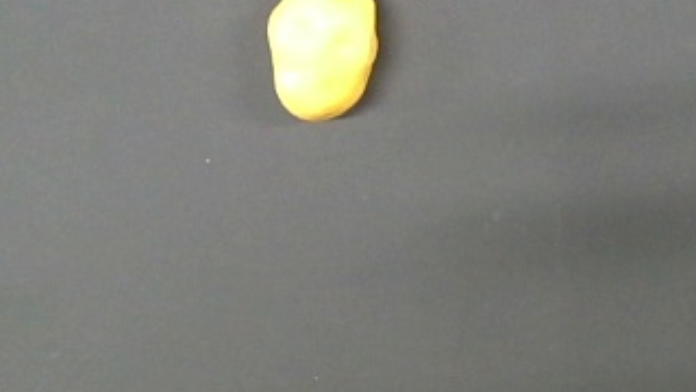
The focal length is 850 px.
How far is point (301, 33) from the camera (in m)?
0.506
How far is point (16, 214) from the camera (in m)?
0.596
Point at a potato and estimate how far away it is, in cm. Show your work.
Position in the image: (325, 49)
Opposite edges: (268, 45), (379, 45)
Size in pixels = 379 - 268 = 111 px
Actual size ~ 6.8 cm
Depth = focal length * actual size / size in pixels = 850 * 6.8 / 111 = 52.1 cm
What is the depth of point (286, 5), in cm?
51.1
